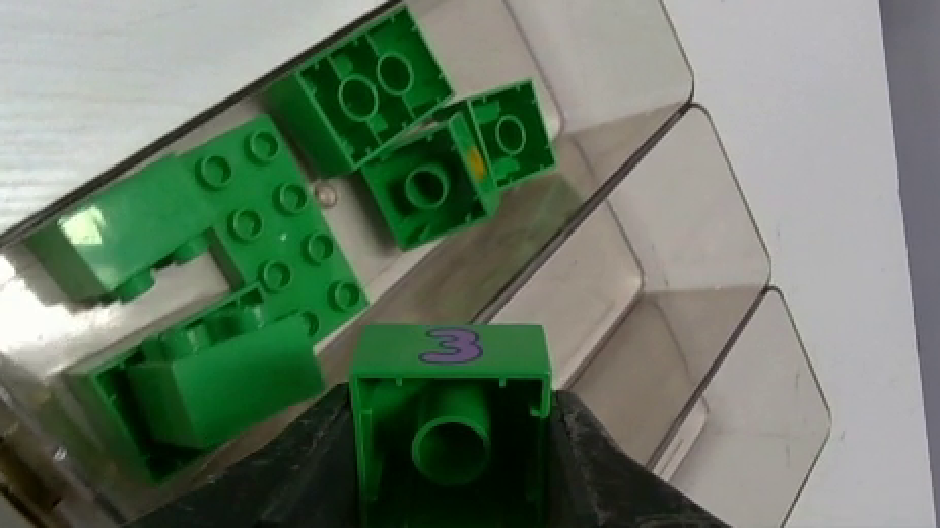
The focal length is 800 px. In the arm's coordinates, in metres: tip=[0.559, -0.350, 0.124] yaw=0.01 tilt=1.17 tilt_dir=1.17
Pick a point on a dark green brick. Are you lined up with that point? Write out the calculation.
Dark green brick: at (453, 427)
Spot straight below the gripper: (455, 405)
Error right in the image ≈ -0.008 m
Error up in the image ≈ -0.004 m
Image right, in the arm's axes = (cos(yaw), sin(yaw)) = (cos(0.01), sin(0.01)) = (1.000, 0.010)
Image up, in the arm's axes = (-sin(yaw), cos(yaw)) = (-0.010, 1.000)
Move = error right × image right + error up × image up = -0.008 × (1.000, 0.010) + (-0.004) × (-0.010, 1.000) = (-0.008, -0.004) m
Target = tip + move = (0.559, -0.350) + (-0.008, -0.004) = (0.551, -0.354) m
Distance to move = √((-0.008)² + (-0.004)²) = 0.009 m
Lined up (within 0.02 m)? 0.009 < 0.02, so yes
